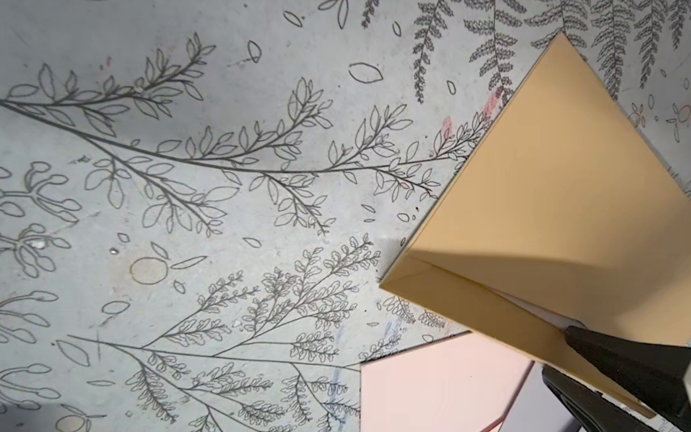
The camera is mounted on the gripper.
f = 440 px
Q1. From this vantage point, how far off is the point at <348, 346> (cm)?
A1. 18.3 cm

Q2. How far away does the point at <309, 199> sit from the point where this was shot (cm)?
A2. 15.0 cm

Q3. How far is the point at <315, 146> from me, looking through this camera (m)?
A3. 0.143 m

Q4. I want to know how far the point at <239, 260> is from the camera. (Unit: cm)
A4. 15.4 cm

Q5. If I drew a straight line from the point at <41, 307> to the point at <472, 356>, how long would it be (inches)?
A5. 6.2 in

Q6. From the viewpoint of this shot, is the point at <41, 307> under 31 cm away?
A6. Yep

